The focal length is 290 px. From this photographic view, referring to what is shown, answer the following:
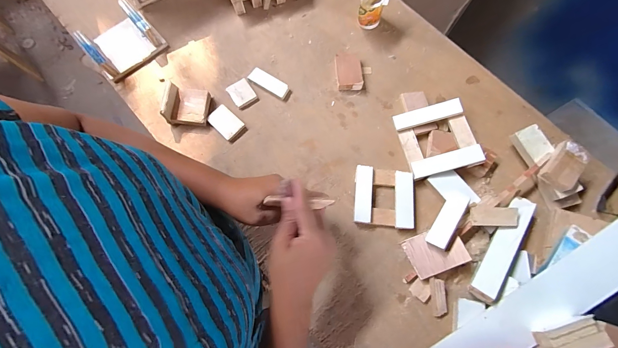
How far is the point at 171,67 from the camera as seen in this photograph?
541 mm

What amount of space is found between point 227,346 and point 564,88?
95.1cm

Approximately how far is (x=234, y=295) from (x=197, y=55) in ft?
1.494

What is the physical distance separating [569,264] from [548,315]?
0.244 ft

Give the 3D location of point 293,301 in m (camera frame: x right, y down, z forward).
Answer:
(-0.017, 0.144, 0.331)

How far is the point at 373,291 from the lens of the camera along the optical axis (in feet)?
1.440

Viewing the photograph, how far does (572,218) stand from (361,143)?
327 millimetres

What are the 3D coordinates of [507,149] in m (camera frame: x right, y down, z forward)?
(0.331, -0.040, 0.488)

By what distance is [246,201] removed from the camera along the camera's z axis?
1.212 feet

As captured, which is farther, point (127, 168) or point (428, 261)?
point (428, 261)

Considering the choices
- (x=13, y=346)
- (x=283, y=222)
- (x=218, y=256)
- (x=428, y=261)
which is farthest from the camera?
(x=428, y=261)

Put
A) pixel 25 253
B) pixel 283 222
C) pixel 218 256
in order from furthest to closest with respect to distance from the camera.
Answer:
pixel 283 222, pixel 218 256, pixel 25 253

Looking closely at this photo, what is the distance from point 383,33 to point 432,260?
1.368 feet

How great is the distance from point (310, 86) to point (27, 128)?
1.297 ft

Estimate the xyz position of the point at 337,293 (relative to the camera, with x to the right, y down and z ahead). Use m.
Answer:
(0.043, 0.180, 0.440)

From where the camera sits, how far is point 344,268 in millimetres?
450

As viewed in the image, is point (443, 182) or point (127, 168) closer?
point (127, 168)

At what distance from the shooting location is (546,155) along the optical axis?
44.7cm

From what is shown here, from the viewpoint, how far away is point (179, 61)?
1.786ft

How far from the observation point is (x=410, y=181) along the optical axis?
465mm

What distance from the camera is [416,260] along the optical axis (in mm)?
435

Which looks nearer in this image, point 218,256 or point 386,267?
point 218,256

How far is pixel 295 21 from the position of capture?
1.863ft
